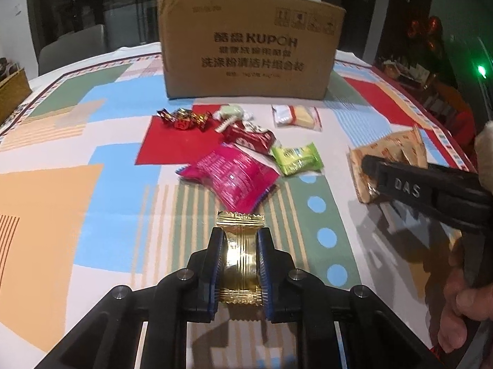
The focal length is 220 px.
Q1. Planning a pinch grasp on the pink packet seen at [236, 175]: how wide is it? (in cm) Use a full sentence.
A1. A grasp on the pink packet seen at [236, 175] requires a jaw opening of about 5.2 cm.

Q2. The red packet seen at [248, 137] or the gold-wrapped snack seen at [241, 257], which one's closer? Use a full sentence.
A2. Of the gold-wrapped snack seen at [241, 257] and the red packet seen at [248, 137], nearest the camera position is the gold-wrapped snack.

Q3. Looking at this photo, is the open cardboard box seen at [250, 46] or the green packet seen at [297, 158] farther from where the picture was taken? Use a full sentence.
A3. Of the open cardboard box seen at [250, 46] and the green packet seen at [297, 158], the one sitting further away is the open cardboard box.

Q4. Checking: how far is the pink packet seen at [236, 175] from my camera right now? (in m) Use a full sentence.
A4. Along the camera's viewing axis, the pink packet seen at [236, 175] is 0.151 m out.

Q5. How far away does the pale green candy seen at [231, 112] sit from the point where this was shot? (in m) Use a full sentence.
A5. The distance from the camera to the pale green candy seen at [231, 112] is 0.238 m.

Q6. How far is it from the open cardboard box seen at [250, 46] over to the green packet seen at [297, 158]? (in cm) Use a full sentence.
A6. Measured in 3D, the distance from the open cardboard box seen at [250, 46] to the green packet seen at [297, 158] is 15.2 cm.

